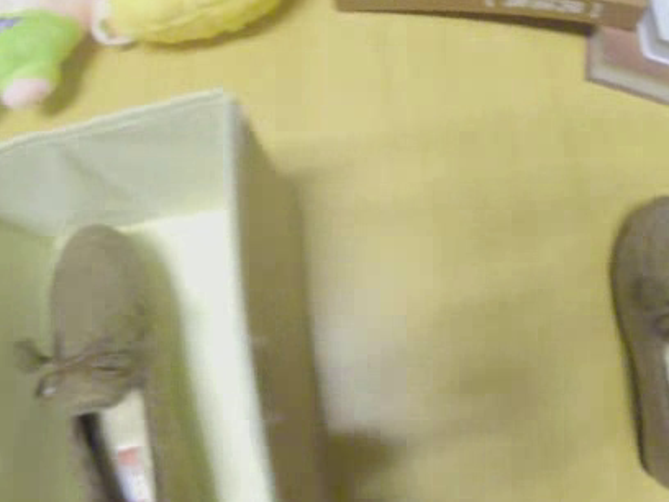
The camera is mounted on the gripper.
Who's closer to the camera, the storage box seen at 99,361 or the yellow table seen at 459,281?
storage box
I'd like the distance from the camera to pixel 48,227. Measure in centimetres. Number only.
35.2
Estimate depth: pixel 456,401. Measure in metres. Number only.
0.341
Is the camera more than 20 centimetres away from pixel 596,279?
Yes
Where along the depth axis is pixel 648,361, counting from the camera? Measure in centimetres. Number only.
29.4
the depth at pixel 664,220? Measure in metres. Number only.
0.314
